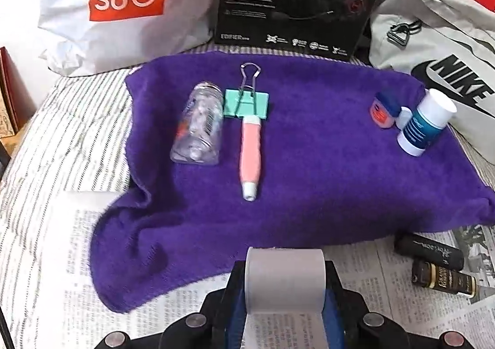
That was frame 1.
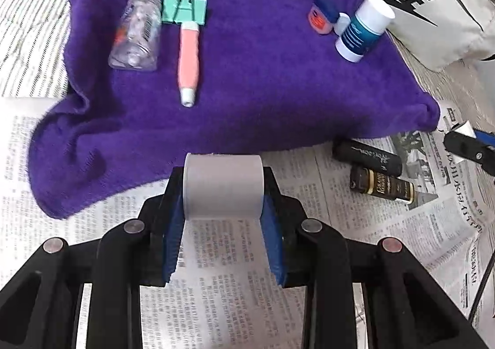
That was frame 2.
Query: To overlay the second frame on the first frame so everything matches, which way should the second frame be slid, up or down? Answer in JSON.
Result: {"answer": "down"}
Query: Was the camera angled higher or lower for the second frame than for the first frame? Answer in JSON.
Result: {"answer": "lower"}
